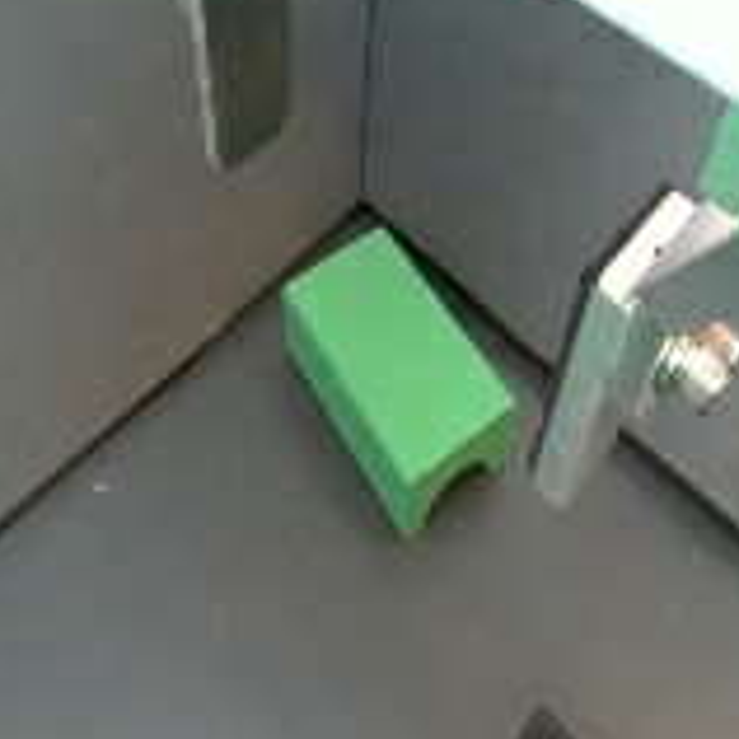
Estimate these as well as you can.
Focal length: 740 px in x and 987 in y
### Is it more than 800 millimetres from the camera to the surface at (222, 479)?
Nope

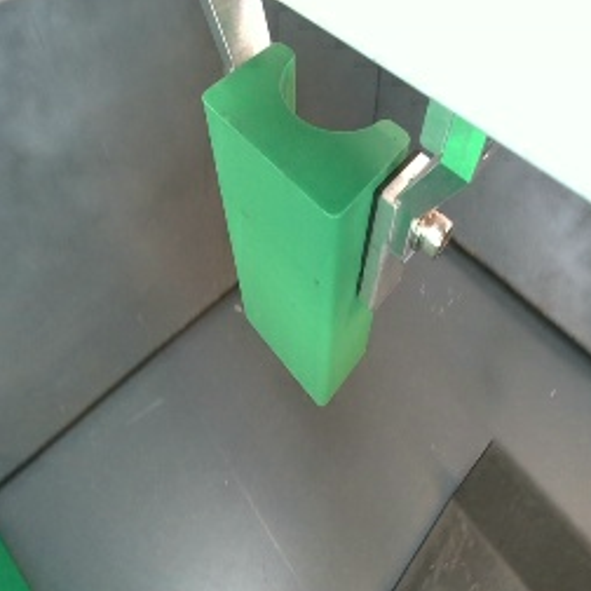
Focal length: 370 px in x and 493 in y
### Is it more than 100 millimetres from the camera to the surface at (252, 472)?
Yep

